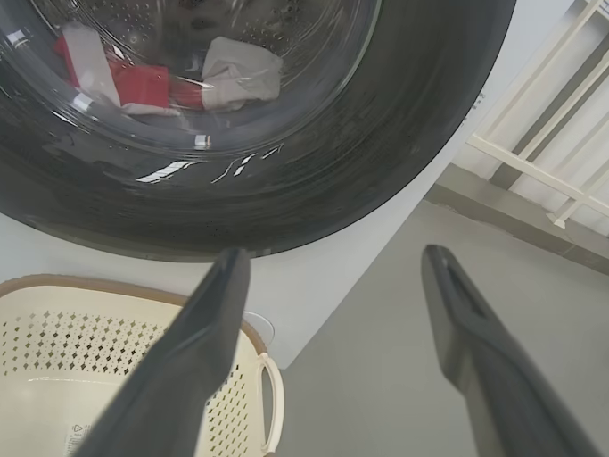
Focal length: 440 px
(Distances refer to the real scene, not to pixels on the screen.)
Going straight from the point at (389, 3) to the point at (339, 239) covers 26 cm.
The point at (57, 116) has a depth from the camera of 38 cm.
In this image, the depth of the point at (25, 201) is roughly 38 cm.
The point at (25, 201) and the point at (125, 45) are 18 cm apart.
From the point at (585, 167) to the point at (432, 84) it is 164 cm.
Seen from the camera, the point at (432, 84) lies at a depth of 35 cm.
Between the point at (389, 3) and the point at (125, 45), the nearer to the camera turns out to be the point at (389, 3).
